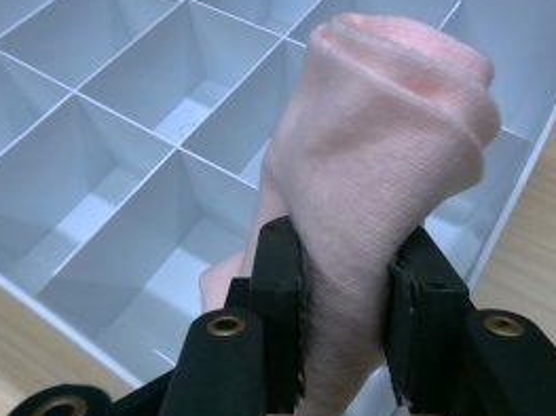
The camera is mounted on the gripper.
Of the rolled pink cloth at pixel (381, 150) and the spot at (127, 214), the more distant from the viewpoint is the spot at (127, 214).
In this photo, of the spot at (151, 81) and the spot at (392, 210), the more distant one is the spot at (151, 81).
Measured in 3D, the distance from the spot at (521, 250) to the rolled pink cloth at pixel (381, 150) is 7.1 inches.
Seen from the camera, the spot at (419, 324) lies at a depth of 2.8 inches.
